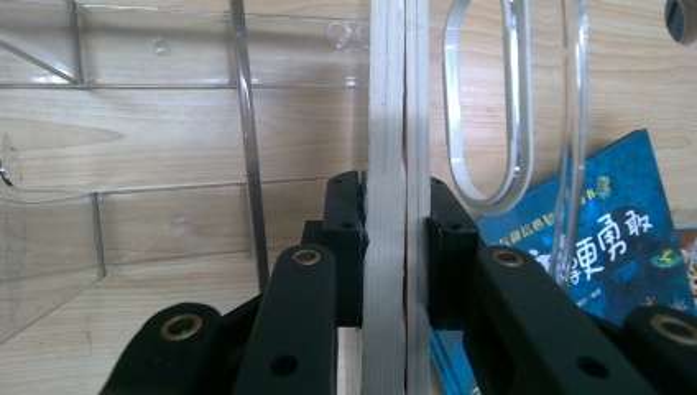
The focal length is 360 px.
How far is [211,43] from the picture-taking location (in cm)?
20.3

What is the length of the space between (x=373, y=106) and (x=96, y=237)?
18.4cm

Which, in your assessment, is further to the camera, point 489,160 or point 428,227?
point 489,160

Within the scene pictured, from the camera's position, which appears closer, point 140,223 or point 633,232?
point 140,223

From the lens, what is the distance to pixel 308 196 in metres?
0.223

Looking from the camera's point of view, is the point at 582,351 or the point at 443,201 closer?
the point at 582,351

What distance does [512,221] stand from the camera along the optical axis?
0.231m

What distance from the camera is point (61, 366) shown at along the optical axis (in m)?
0.194

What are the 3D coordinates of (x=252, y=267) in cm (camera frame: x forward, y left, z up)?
(21.7, 5.9, -4.2)

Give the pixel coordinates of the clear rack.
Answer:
(247, 147)

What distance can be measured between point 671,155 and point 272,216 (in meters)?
0.340

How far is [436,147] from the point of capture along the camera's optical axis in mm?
244

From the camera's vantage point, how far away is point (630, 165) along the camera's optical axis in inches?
10.05

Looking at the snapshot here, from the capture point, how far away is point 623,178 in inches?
10.01

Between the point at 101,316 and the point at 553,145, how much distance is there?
32.2 centimetres

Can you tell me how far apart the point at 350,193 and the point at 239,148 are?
0.130 metres

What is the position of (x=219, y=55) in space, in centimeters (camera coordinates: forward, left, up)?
(20.5, 7.4, 8.2)

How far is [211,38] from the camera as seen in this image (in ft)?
0.667
